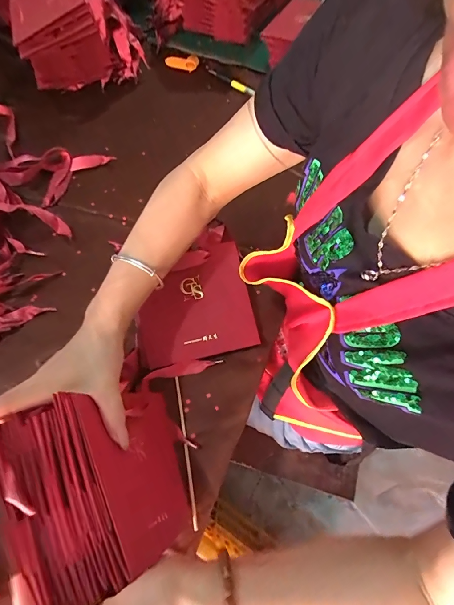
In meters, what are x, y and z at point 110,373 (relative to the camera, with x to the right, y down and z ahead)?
(-0.105, 0.064, 0.288)

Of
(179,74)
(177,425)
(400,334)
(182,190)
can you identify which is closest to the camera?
(400,334)

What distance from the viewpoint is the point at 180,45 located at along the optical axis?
626 mm

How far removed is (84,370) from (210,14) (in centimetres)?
70.3

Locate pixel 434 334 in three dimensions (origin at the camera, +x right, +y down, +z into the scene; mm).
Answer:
(119, 18, 182)

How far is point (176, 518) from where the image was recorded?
30.2 cm

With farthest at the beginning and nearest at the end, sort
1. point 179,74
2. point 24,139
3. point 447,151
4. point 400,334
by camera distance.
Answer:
1. point 179,74
2. point 24,139
3. point 400,334
4. point 447,151

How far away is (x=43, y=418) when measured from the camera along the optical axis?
24.5 centimetres

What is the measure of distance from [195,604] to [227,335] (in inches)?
9.72

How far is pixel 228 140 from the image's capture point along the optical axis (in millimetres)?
316

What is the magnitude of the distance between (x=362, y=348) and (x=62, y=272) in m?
0.41

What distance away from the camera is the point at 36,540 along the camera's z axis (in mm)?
218

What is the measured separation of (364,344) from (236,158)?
21.7 cm

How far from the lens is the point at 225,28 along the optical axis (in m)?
0.62

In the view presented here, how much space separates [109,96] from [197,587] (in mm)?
737

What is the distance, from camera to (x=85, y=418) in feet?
0.87

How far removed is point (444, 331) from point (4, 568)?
0.48 metres

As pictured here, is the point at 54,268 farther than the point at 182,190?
Yes

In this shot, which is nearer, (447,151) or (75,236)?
(447,151)

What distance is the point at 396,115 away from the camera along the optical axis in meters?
0.18

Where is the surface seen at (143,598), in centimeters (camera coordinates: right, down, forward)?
(-5.2, 18.6, 20.0)

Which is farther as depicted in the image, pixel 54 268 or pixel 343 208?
pixel 54 268

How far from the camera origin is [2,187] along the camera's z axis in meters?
0.47
